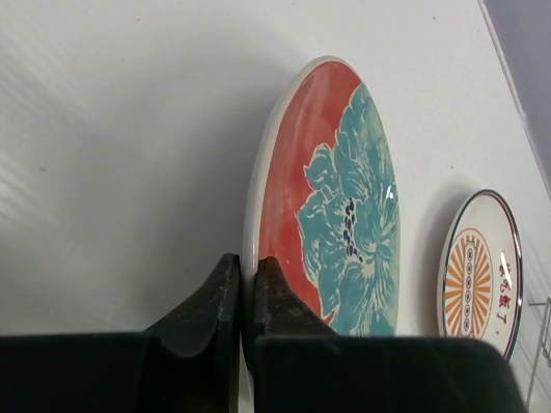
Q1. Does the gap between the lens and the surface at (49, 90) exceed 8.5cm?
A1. Yes

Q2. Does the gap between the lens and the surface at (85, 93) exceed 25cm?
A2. No

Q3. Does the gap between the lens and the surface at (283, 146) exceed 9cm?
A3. Yes

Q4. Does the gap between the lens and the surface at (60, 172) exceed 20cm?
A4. No

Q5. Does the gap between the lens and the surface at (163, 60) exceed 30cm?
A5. No

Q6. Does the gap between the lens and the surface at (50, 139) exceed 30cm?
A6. No

